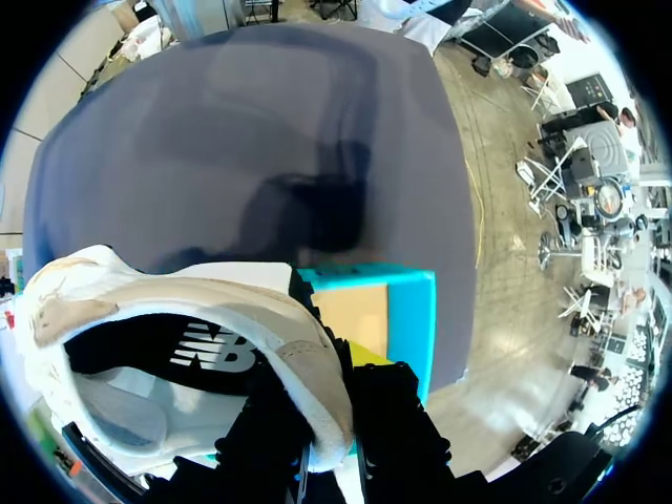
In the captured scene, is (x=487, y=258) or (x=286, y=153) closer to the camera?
(x=286, y=153)

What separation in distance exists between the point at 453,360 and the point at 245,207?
0.558m

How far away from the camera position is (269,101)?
13.26 inches

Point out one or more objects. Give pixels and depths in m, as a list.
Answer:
- box (404, 306): 0.331 m

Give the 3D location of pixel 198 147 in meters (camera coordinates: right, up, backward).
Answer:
(-0.249, 0.202, -0.318)

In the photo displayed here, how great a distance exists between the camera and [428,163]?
0.403 meters

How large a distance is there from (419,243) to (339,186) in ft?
0.605

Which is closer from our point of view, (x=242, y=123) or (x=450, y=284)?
(x=242, y=123)

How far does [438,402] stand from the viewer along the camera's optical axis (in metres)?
1.413

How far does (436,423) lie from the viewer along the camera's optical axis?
1432mm

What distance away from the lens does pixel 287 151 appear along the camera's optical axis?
351 mm

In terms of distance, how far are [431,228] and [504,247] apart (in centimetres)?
157.9

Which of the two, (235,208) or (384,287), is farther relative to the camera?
(384,287)

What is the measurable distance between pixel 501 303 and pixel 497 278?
0.253m

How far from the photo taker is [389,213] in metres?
0.390

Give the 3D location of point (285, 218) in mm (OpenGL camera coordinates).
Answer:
(-80, 63, -357)

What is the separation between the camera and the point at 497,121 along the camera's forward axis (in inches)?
55.14

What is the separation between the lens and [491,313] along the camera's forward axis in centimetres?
144.7
